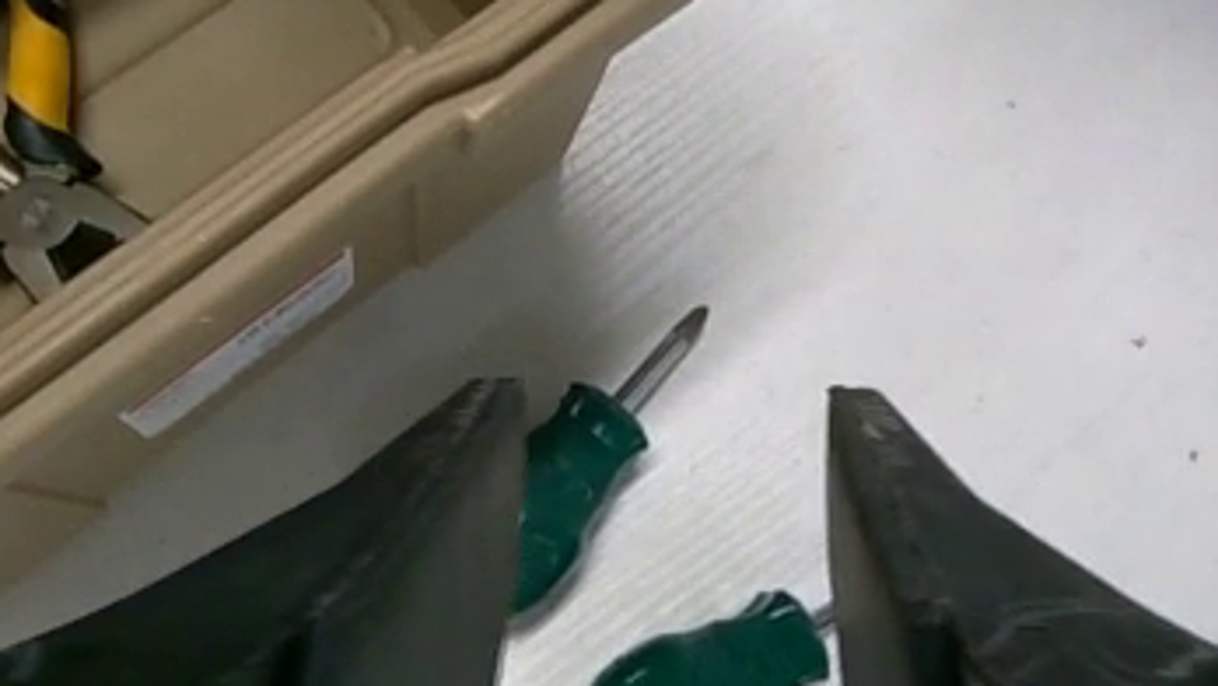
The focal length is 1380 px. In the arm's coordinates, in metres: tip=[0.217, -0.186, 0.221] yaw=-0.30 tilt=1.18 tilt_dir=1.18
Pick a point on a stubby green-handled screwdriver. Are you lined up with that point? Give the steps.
Stubby green-handled screwdriver: at (586, 442)
Spot straight below the gripper: (524, 557)
Gap right in the picture: about 0.012 m
Gap up in the picture: about 0.026 m
Picture right, in the arm's axes = (cos(yaw), sin(yaw)) = (cos(-0.30), sin(-0.30)) = (0.955, -0.296)
Picture up, in the arm's axes = (-sin(yaw), cos(yaw)) = (0.296, 0.955)
Move = gap right * picture right + gap up * picture up = 0.012 * (0.955, -0.296) + 0.026 * (0.296, 0.955) = (0.019, 0.021) m
Goal = tip + move = (0.217, -0.186) + (0.019, 0.021) = (0.236, -0.165) m
Distance to move = sqrt(0.019^2 + 0.021^2) = 0.028 m
Lined up (within 0.02 m)? 0.028 >= 0.02, so no
